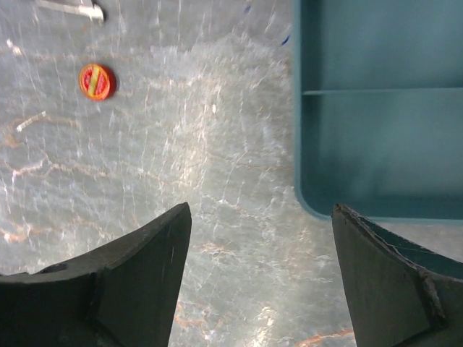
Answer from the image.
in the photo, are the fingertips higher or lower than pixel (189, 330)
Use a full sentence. The fingertips are higher in the photo.
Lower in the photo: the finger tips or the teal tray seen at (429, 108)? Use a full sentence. In the photo, the finger tips appear lower than the teal tray seen at (429, 108).
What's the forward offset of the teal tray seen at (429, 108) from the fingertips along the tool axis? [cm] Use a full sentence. For the fingertips to be even with the teal tray seen at (429, 108), the arm must advance 7.3 cm.
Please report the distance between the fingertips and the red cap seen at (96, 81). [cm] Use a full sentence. The red cap seen at (96, 81) is located 16.4 cm from the end effector's fingertips.
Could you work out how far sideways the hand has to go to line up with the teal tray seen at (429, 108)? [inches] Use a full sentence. Relative to the jaws, the side-to-side position of the teal tray seen at (429, 108) is 4.1 in to the right.
